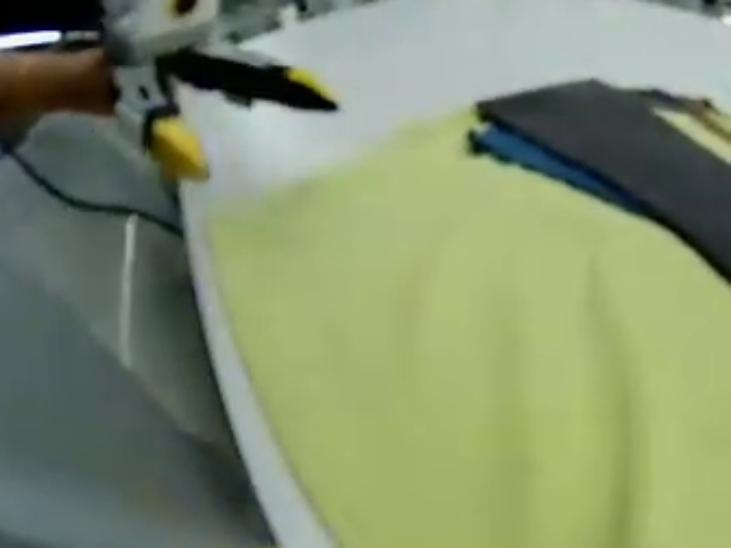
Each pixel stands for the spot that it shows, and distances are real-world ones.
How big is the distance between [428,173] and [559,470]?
230 mm

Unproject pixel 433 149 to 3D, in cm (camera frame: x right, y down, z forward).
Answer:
(4.9, -9.7, 34.6)

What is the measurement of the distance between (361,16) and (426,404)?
1381mm

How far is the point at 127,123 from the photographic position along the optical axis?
262mm

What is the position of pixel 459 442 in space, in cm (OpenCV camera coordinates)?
(3.3, 6.1, 15.6)

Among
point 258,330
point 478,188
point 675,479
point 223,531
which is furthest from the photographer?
point 478,188

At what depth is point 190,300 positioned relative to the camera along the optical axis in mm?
303

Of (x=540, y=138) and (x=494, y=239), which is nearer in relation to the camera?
(x=494, y=239)

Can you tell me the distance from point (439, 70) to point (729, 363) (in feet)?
1.653

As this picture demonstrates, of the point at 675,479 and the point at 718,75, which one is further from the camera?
the point at 718,75

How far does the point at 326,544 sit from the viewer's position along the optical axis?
0.464 feet

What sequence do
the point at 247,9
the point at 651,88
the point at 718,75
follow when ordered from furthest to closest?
1. the point at 247,9
2. the point at 718,75
3. the point at 651,88

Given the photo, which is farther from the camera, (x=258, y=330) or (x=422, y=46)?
(x=422, y=46)

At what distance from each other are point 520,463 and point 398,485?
4.4 centimetres

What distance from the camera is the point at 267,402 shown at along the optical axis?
0.651 ft

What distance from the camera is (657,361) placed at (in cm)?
15.3

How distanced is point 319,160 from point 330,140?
0.044 m

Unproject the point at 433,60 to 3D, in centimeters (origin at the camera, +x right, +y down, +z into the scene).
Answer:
(7.8, -30.4, 59.4)

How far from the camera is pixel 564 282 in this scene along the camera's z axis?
20.2 centimetres

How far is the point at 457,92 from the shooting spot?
45.7 centimetres

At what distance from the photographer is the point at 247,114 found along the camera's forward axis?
1.976 feet

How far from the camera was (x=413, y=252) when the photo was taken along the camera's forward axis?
0.250 metres

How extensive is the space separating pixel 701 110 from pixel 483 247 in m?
0.287
